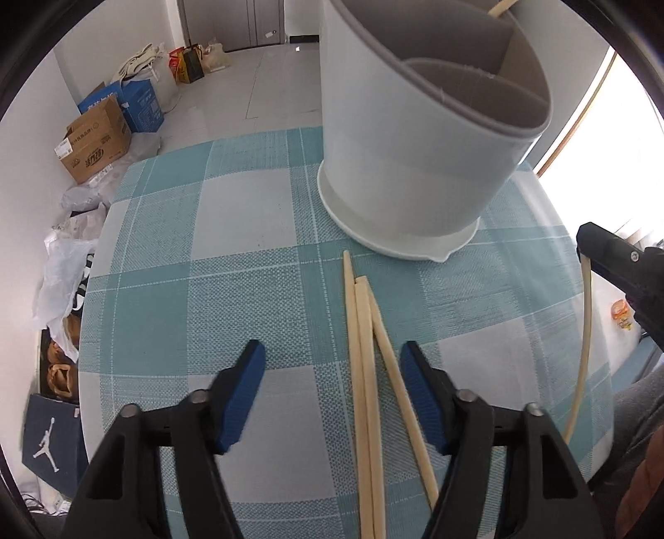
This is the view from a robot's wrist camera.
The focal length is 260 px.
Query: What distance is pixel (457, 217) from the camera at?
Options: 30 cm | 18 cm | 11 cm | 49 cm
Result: 11 cm
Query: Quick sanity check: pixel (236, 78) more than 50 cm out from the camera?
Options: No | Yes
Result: Yes
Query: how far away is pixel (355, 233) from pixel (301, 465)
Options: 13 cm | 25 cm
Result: 13 cm
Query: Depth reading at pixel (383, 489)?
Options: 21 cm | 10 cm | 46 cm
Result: 10 cm
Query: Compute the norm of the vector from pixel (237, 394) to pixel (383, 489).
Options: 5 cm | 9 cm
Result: 9 cm
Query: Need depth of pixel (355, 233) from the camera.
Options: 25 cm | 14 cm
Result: 14 cm
